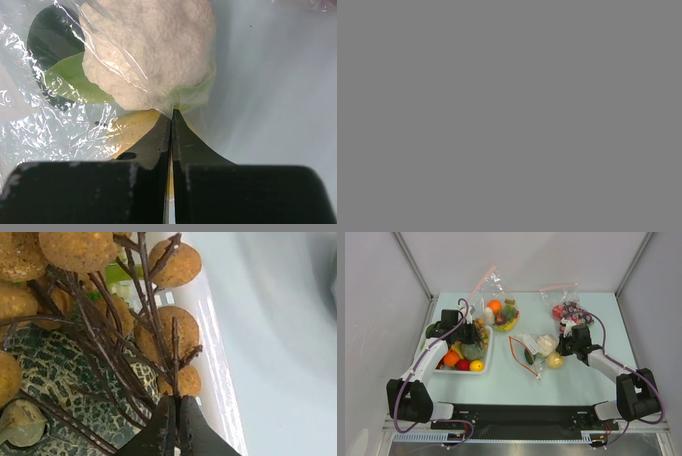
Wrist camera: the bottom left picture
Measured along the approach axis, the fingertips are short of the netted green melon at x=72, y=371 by 0.016 meters.
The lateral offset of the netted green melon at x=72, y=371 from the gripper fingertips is 0.046 meters to the left.
